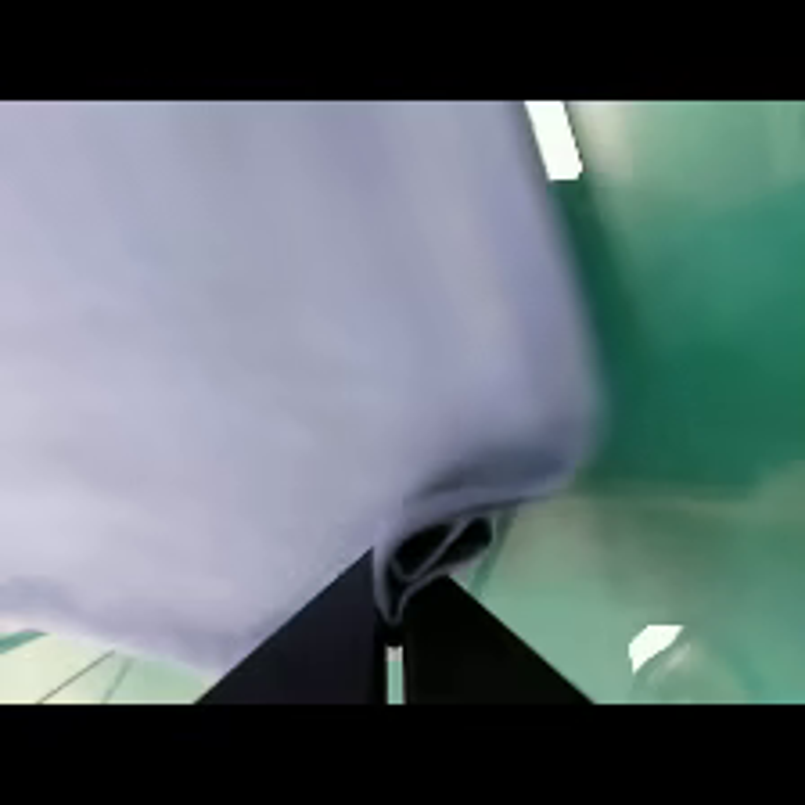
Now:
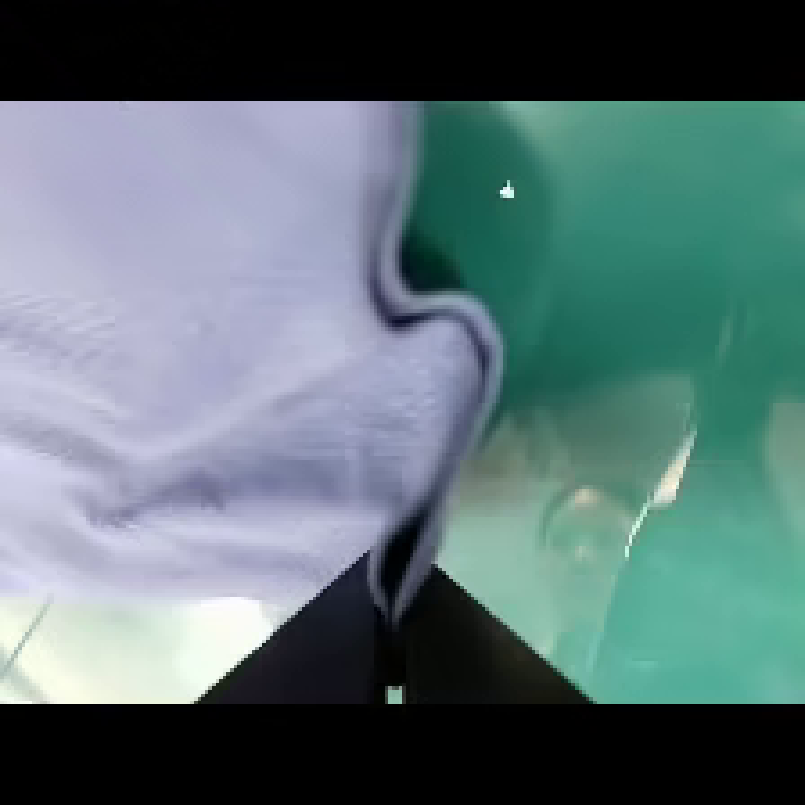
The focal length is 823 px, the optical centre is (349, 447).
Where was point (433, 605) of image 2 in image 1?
on the gripper
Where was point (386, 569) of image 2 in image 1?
on the gripper
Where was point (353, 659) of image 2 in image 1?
on the gripper
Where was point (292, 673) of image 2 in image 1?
on the gripper
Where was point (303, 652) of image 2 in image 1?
on the gripper
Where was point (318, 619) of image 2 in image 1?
on the gripper
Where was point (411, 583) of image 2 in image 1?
on the gripper
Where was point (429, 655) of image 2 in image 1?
on the gripper
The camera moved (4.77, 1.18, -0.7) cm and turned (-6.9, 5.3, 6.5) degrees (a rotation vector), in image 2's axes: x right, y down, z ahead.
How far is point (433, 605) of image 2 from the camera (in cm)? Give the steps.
Same point in image 1: it moves with the camera, so can't triangulate
Depth by eye ≈ 13.4 cm
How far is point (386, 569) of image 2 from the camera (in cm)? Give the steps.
Same point in image 1: it moves with the camera, so can't triangulate
Depth by eye ≈ 15.2 cm
